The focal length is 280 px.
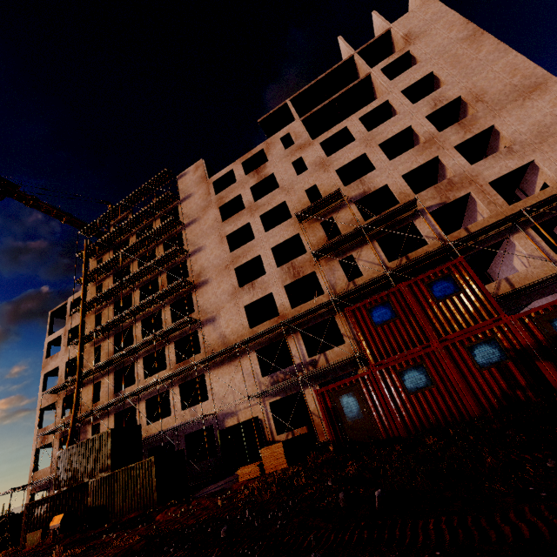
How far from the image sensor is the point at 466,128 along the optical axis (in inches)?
817

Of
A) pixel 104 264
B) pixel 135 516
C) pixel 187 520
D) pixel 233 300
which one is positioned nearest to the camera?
pixel 187 520

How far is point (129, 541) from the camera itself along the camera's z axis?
27.9ft

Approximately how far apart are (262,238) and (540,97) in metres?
22.4

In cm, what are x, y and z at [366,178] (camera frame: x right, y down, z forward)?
(731, -824, 2303)

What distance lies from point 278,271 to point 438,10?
2850 centimetres

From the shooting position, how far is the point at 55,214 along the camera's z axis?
169 ft

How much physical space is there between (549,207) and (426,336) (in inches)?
558

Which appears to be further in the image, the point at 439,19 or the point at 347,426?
the point at 439,19

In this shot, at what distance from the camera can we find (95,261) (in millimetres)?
36750

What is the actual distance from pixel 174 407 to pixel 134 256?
18565mm

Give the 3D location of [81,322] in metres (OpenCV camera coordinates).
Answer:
(-20.91, 4.66, 29.55)

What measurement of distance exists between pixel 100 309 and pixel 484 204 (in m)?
38.4

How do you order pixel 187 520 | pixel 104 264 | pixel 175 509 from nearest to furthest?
1. pixel 187 520
2. pixel 175 509
3. pixel 104 264

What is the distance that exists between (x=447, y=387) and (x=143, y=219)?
34990 millimetres

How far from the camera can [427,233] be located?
19438 mm

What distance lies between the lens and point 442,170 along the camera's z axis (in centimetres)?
2258

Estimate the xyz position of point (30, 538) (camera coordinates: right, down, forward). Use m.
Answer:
(-15.57, 16.34, 17.52)

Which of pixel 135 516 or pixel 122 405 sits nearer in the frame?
pixel 135 516

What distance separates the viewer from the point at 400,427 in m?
9.71

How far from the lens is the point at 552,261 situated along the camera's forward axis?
51.5ft

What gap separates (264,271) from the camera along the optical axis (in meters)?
28.9

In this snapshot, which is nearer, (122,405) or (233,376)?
(233,376)
